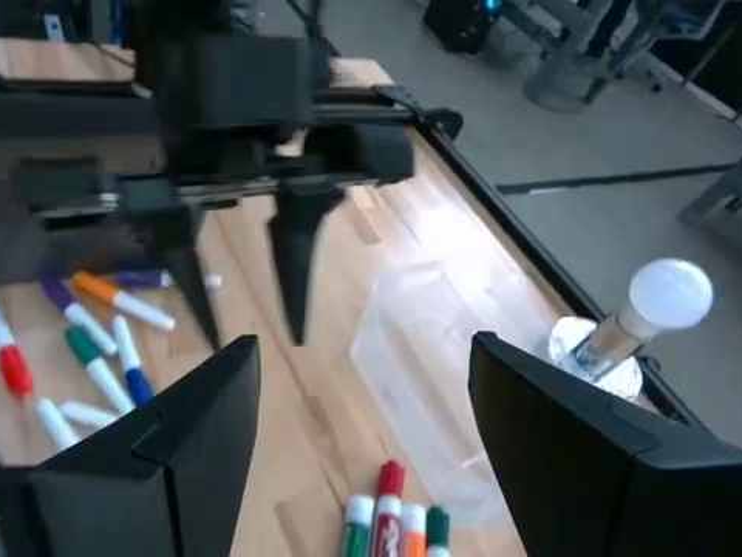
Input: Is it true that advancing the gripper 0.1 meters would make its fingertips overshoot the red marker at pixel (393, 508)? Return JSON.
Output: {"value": false}
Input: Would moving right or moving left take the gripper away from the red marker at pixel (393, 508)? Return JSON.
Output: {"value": "left"}
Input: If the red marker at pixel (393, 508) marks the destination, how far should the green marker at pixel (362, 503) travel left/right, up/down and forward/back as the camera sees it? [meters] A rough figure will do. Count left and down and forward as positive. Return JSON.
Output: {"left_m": -0.02, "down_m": 0.01, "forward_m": 0.01}
